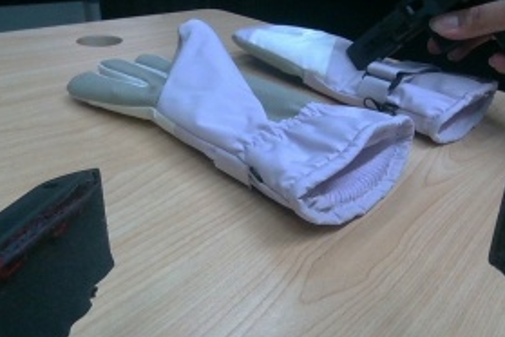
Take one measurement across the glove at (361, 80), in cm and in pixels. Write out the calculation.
Actual span ≈ 23.3 cm
Edges: (240, 45), (481, 116)
Apparent span = √((481 − 240)² + (116 − 45)²) = 251 px
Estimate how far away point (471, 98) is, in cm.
29.3
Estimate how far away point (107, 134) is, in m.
0.265
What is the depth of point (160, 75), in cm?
29.0
